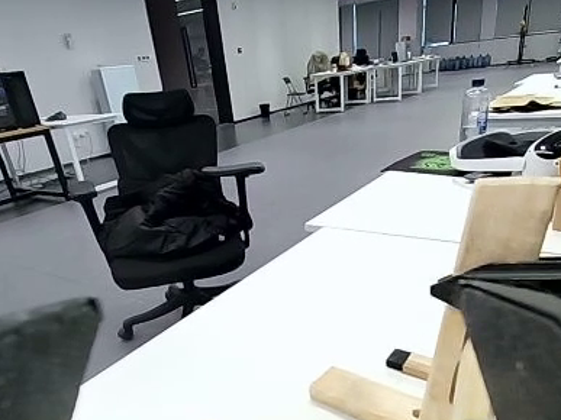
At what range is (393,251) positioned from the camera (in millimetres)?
709

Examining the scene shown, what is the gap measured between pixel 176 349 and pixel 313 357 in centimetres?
15.6

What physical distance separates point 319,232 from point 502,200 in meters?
0.596

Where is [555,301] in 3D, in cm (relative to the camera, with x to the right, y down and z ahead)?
(4.5, 1.5, 7.4)

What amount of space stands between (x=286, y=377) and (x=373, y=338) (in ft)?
0.390

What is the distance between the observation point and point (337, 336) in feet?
1.612

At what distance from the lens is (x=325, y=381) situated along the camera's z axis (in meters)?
0.401

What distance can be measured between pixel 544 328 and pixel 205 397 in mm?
383

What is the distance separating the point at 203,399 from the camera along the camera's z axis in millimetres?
395

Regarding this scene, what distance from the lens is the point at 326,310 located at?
54.9 centimetres

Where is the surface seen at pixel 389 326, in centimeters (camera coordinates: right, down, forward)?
(12.8, 13.7, 50.8)

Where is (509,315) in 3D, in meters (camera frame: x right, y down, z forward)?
(0.040, 0.019, 0.078)

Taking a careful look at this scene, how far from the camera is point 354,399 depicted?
1.233ft

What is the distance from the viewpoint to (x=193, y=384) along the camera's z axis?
0.416m

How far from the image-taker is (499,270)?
0.215m

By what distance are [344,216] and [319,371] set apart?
0.467 metres

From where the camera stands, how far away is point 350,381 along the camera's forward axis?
400 millimetres
